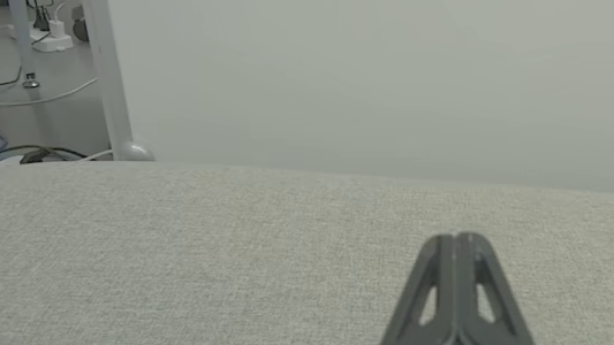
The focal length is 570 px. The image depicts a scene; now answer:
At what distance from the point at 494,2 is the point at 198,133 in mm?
391

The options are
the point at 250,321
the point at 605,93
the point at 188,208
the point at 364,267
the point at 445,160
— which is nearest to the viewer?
the point at 250,321

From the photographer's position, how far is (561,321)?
286 mm

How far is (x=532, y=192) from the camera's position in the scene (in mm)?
432

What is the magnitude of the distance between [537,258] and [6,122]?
4.570 feet

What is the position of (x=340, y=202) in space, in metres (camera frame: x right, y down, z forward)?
(0.024, 0.022, 0.415)

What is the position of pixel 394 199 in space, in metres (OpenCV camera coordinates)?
(0.065, 0.020, 0.422)

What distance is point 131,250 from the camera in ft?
1.209

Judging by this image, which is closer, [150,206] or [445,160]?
[150,206]

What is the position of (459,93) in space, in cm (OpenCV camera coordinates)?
(17.8, -9.5, 65.4)

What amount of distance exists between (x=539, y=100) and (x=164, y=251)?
0.469 m

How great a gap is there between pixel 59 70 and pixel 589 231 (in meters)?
1.662

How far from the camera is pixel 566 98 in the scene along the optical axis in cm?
62.8

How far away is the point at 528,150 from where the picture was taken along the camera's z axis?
2.196 feet

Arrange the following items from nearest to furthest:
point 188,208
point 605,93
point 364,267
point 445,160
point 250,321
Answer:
point 250,321 < point 364,267 < point 188,208 < point 605,93 < point 445,160

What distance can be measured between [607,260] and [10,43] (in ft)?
6.571

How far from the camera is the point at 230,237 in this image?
376 mm

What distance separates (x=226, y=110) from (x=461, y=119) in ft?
0.934

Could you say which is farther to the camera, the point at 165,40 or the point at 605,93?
the point at 165,40

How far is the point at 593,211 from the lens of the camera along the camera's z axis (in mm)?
405

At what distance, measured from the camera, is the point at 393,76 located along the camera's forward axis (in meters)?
0.661

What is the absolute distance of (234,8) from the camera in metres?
0.662
